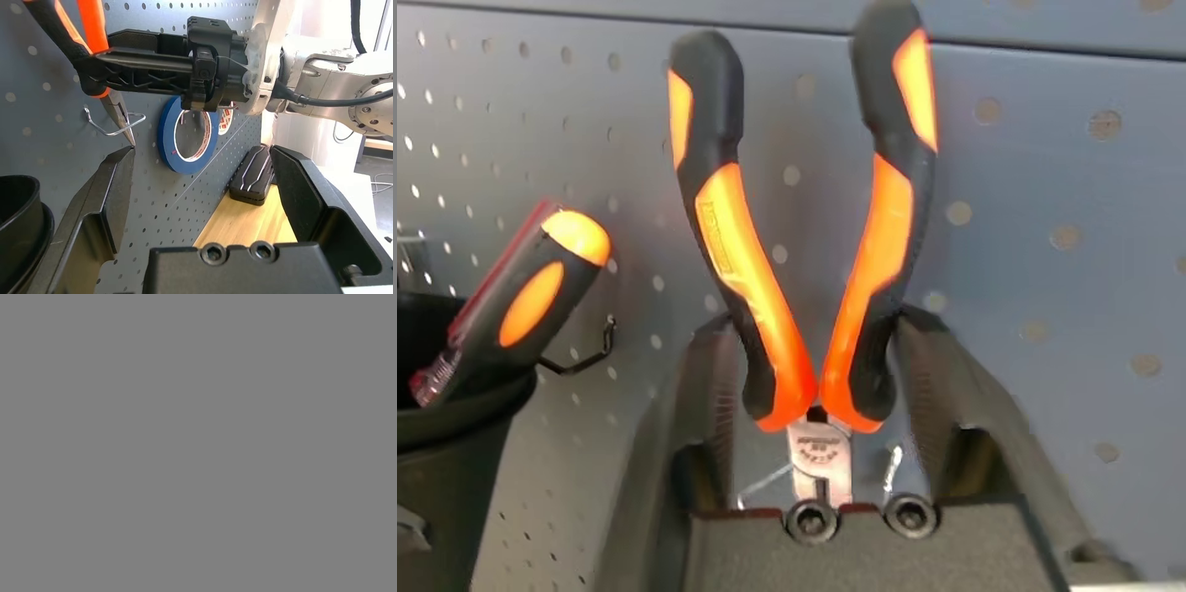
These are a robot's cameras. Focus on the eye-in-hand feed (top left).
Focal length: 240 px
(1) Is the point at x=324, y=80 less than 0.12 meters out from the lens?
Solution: No
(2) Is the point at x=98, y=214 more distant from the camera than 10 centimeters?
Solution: No
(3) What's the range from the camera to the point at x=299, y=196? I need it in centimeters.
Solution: 10.1
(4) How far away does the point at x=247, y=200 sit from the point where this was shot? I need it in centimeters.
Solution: 54.6
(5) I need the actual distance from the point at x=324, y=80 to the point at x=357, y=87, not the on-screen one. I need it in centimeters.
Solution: 2.3
